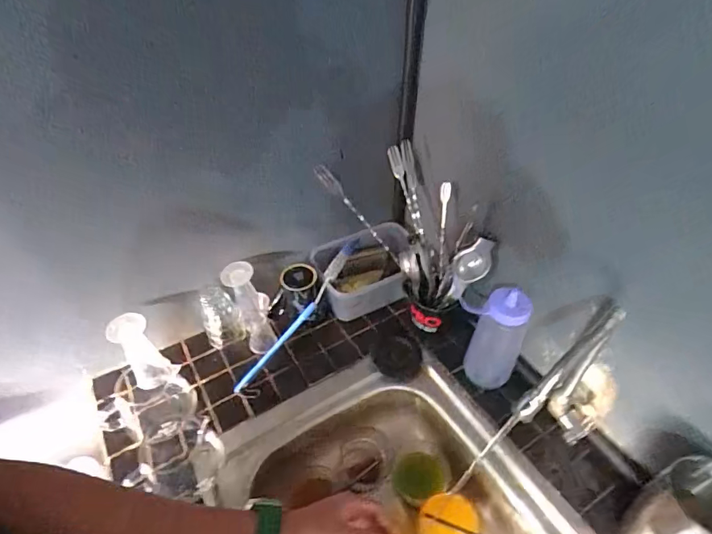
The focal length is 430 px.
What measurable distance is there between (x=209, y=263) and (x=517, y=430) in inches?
21.59

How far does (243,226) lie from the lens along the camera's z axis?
0.68 m

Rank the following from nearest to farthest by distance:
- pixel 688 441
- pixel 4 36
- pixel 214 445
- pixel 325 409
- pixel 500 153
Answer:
1. pixel 4 36
2. pixel 688 441
3. pixel 214 445
4. pixel 325 409
5. pixel 500 153

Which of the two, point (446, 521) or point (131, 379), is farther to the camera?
point (131, 379)

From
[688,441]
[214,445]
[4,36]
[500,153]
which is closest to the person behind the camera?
[4,36]

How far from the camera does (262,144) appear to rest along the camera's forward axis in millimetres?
485

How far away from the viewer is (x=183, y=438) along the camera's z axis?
639 millimetres

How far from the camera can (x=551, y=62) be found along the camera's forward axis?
66.5cm

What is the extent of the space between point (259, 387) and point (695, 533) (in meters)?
0.58

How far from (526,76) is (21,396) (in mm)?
945

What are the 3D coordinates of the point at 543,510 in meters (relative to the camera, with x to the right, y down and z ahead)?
(0.247, 0.321, 0.568)

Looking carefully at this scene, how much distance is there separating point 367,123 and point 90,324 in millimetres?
619

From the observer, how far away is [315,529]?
0.43 metres

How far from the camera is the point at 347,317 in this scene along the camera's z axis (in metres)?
0.79

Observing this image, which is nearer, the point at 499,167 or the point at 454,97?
the point at 454,97

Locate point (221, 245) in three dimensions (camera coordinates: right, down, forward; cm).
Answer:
(-21.5, -3.5, 68.7)

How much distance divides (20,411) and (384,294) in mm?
603

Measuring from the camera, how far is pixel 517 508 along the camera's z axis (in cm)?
59.5

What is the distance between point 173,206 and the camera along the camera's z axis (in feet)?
1.99

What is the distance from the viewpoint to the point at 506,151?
77.5cm

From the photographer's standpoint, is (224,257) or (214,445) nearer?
(214,445)

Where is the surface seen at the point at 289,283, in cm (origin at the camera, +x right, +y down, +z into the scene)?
(-11.7, 2.8, 75.3)

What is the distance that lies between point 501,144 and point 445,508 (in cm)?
59.2
